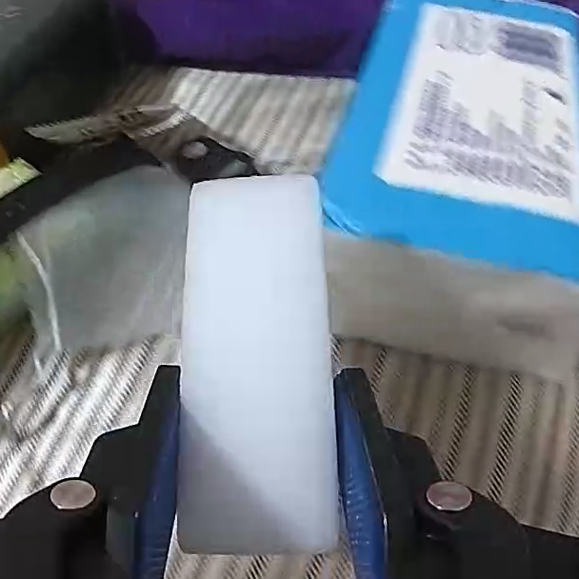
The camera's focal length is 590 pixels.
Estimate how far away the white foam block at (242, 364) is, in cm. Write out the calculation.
Real size: about 2.8 cm
Edge pixels: (181, 364), (330, 364)
Size in pixels = 330 - 181 = 149 px
Depth = focal length * real size / size in pixels = 590 * 2.8 / 149 = 11.1 cm
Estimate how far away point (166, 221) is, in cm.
24.4
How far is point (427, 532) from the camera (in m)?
0.072
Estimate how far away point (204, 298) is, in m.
0.113
